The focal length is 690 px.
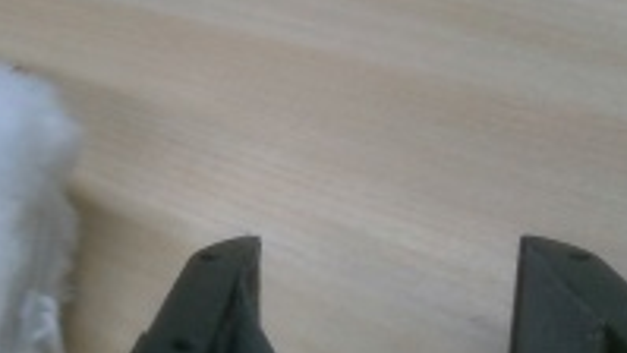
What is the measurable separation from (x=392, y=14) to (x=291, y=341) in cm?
7.9

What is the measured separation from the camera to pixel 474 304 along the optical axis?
126mm

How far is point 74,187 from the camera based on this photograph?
172 millimetres

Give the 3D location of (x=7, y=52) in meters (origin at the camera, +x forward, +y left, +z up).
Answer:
(0.204, 0.088, 0.036)

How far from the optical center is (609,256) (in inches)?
4.80

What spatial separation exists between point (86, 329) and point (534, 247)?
0.337ft

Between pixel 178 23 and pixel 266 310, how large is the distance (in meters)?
0.085

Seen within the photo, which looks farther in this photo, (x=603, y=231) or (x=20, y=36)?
(x=20, y=36)

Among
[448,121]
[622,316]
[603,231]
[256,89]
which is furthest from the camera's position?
[256,89]

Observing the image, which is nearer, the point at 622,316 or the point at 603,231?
the point at 622,316

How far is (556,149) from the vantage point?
0.438 feet

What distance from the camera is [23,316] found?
136 mm

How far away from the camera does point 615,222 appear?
12.3 cm

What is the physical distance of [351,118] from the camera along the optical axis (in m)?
0.153

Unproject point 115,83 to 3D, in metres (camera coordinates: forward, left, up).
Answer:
(0.183, 0.052, 0.024)

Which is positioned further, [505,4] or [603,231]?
[505,4]

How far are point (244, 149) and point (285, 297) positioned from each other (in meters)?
0.038

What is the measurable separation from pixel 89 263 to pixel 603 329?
4.73 inches

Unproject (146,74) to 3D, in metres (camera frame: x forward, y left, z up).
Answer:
(0.181, 0.043, 0.026)

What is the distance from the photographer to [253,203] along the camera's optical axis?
0.496 feet

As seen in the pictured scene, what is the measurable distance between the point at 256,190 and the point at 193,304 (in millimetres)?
71

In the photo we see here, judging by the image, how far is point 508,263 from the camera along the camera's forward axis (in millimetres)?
127

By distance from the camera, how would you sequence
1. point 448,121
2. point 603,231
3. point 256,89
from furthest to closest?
point 256,89 → point 448,121 → point 603,231
